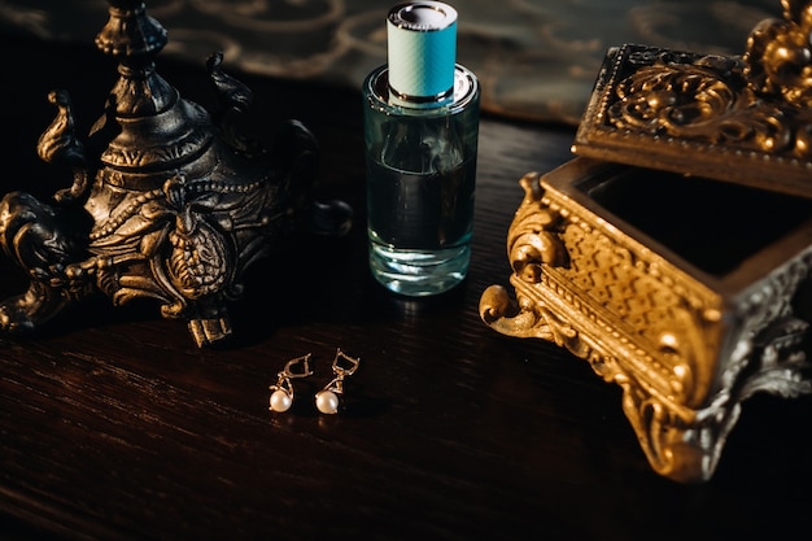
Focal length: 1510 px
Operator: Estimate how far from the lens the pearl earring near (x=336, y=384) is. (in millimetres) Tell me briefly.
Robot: The pearl earring near (x=336, y=384) sits about 489 mm away.
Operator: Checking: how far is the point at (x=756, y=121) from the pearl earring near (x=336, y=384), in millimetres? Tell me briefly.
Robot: Just about 156 mm.
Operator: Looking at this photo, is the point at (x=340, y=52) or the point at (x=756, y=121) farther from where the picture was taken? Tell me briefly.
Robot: The point at (x=340, y=52) is more distant.
